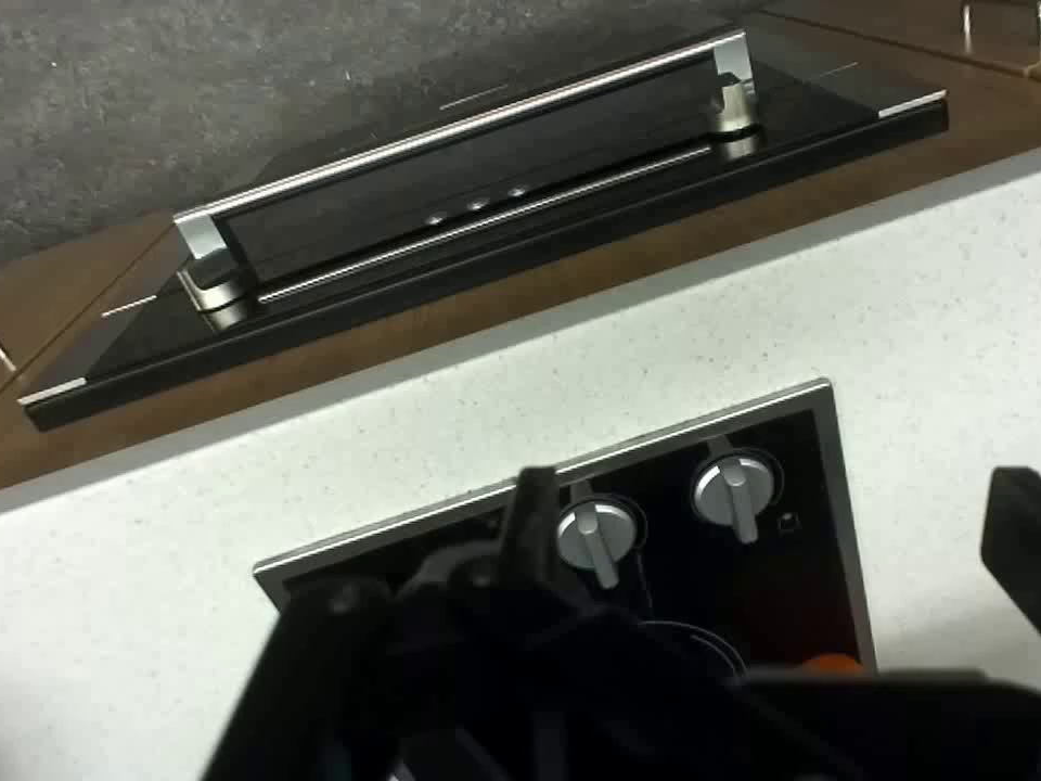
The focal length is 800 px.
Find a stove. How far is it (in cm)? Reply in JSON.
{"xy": [382, 220], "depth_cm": 57.0}
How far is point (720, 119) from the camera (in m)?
0.521
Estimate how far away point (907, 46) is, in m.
0.646
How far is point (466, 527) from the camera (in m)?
0.397
